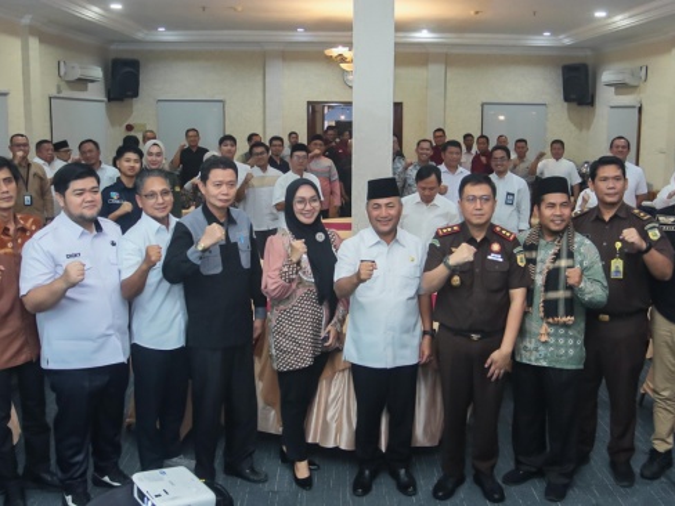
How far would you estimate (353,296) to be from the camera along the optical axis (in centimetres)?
354

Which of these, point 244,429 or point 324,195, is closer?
point 244,429

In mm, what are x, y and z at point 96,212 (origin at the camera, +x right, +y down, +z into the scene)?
(-1020, -173, 3230)

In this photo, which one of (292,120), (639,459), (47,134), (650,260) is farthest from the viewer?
(292,120)

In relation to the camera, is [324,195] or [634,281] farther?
[324,195]

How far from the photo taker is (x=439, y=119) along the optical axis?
1333 centimetres

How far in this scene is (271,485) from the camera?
12.4ft

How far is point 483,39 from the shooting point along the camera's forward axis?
41.3ft

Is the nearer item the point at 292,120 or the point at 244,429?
the point at 244,429

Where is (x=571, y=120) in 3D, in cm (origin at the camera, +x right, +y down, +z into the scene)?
(425, -240, 1341)

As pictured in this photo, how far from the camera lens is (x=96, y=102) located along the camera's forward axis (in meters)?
12.4

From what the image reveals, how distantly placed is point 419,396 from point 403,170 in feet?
15.6

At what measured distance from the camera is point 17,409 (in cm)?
460

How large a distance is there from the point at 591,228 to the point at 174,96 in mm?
10983

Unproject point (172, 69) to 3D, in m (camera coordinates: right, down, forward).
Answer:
(-2.91, -3.23, 13.38)

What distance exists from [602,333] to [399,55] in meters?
10.5

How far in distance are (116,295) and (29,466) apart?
1.08m

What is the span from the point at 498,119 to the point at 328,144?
3.99 metres

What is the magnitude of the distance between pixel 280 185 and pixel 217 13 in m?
4.54

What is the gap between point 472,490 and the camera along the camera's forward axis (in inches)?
145

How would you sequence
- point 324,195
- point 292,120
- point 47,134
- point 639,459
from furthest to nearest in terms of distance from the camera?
1. point 292,120
2. point 47,134
3. point 324,195
4. point 639,459

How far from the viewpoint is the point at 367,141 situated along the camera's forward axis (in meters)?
6.01

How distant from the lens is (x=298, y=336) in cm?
357
